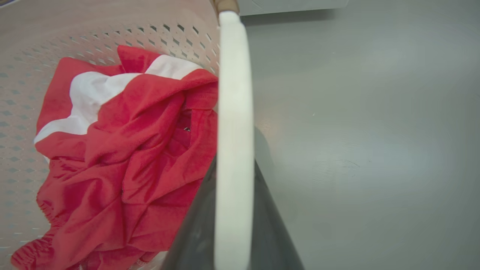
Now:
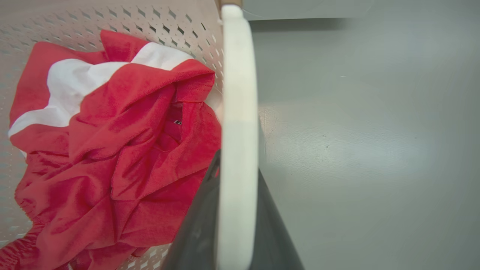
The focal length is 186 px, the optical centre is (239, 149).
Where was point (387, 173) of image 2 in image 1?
[385, 106]
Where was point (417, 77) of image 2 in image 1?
[406, 38]
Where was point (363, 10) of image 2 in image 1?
out of view
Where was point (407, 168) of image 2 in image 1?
[399, 101]
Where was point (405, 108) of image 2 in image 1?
[398, 60]
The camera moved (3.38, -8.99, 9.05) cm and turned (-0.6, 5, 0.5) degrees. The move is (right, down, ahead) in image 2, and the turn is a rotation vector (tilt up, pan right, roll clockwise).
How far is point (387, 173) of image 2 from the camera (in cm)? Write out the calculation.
Same point in image 1: (385, 106)
Lens distortion: small
Corrected for the turn = (385, 106) rotated by (0.6, -5, -0.5) degrees = (360, 105)
Parallax in y = 105 − 173 = -68 px
Pixels from centre = 105 − 149 = -44 px
Depth = (focal length × move down − pixels from centre × move ahead) / parallax = (186 × (-8.99) − (-44) × 9.05) / (-68) = (-1672.14 − (-398.2)) / (-68) = -1273.94 / (-68) = 18.7 cm
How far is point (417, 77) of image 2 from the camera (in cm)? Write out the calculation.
Same point in image 1: (406, 38)
Lens distortion: too large to triangulate
Depth ≈ 18.2 cm
